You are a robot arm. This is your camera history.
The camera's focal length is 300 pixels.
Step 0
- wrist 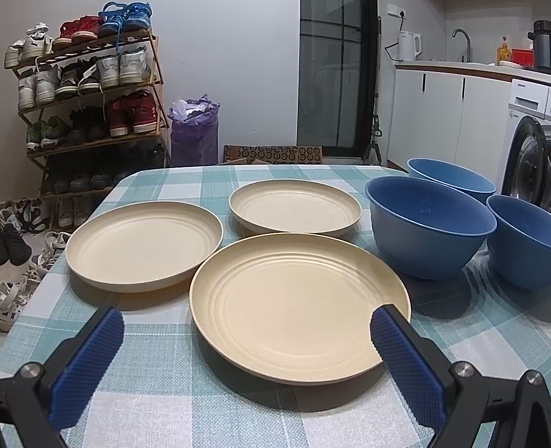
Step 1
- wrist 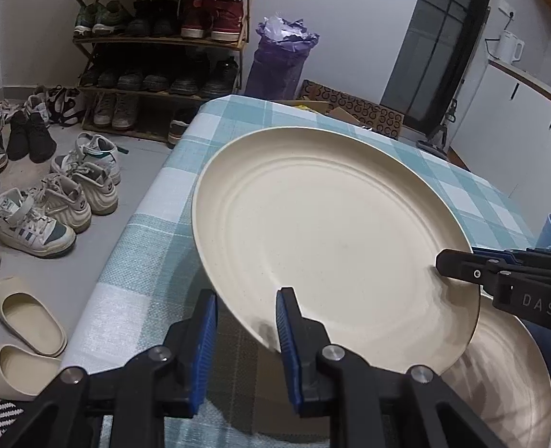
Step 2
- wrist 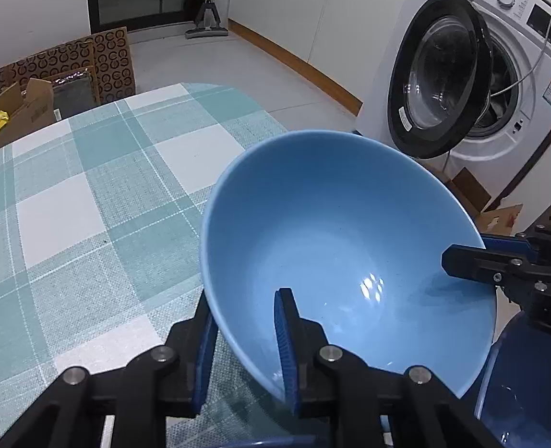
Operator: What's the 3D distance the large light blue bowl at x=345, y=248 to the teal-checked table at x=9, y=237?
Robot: 27.9 centimetres
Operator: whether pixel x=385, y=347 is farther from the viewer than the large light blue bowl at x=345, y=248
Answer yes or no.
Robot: no
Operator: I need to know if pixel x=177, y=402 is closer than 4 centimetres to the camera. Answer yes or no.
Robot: no
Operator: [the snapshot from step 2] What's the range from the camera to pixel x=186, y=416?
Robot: 6.4 centimetres
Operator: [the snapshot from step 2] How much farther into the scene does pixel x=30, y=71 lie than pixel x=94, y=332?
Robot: 44.2 centimetres
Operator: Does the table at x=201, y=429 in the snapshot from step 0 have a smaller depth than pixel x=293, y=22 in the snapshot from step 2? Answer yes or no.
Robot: yes
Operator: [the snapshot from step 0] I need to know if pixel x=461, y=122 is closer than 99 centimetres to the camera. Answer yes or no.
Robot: no
